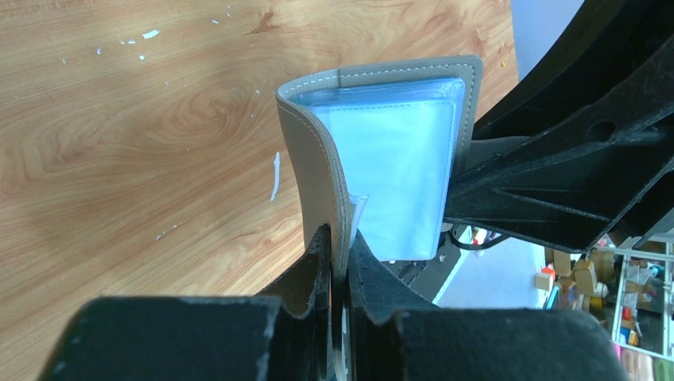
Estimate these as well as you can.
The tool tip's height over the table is 0.092 meters.
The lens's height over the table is 0.193 meters.
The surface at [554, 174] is 0.160 meters above the table.
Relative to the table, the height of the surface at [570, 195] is 0.165 meters.
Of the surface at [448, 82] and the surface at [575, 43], the surface at [448, 82] is lower.
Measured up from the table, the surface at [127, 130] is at 0.000 meters.
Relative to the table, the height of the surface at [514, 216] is 0.143 meters.
